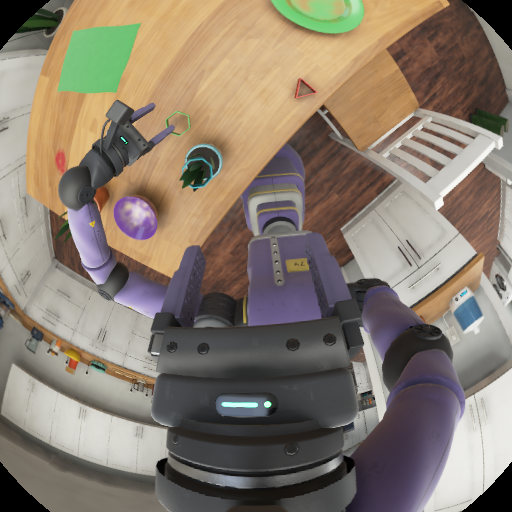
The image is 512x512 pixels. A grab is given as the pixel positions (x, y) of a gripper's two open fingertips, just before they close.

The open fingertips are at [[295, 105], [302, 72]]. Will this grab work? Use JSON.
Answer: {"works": true}

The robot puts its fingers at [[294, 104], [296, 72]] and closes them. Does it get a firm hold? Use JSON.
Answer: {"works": true}

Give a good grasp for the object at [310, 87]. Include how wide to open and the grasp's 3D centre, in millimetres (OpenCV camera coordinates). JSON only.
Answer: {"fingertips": [[292, 81], [318, 94]], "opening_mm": 68, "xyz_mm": [110, -375, 319]}

